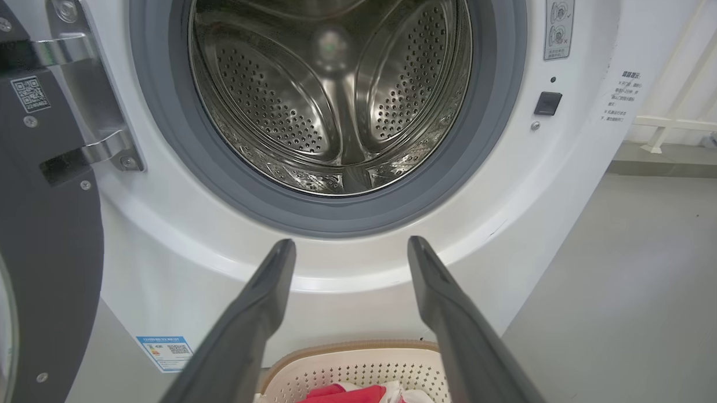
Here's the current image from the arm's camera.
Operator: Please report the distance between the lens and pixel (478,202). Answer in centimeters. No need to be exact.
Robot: about 33 cm
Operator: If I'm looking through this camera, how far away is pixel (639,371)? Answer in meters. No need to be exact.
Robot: about 0.55 m
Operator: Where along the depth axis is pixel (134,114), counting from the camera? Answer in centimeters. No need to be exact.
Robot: about 25 cm
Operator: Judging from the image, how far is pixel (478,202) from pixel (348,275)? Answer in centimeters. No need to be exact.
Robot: about 20 cm
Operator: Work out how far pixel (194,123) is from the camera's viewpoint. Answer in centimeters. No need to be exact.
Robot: about 27 cm
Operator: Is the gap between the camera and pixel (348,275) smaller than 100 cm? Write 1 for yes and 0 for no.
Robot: 1
